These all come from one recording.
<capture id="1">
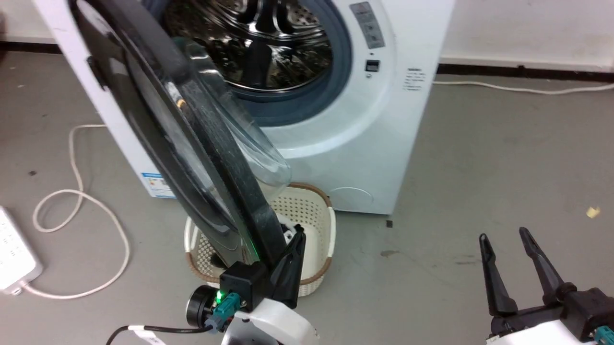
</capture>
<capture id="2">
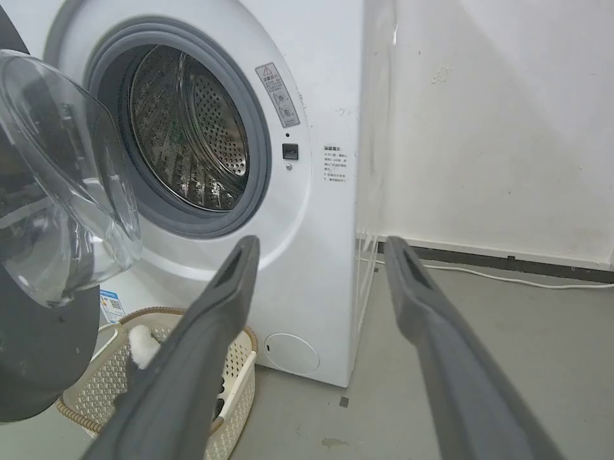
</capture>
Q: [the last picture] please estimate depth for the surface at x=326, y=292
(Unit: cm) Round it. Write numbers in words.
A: fifty centimetres
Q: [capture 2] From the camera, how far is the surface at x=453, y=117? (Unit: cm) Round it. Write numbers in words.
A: eighty centimetres
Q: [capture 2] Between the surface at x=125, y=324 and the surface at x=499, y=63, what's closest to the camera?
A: the surface at x=125, y=324
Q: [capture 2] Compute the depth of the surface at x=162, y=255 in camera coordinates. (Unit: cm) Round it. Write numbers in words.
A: sixty-one centimetres
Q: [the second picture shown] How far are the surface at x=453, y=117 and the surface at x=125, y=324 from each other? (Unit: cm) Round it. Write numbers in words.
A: eighty-nine centimetres
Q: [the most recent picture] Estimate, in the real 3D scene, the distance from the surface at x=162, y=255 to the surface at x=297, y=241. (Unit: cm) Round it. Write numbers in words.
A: thirty-one centimetres
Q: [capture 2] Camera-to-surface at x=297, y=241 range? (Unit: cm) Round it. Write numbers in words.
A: forty-seven centimetres
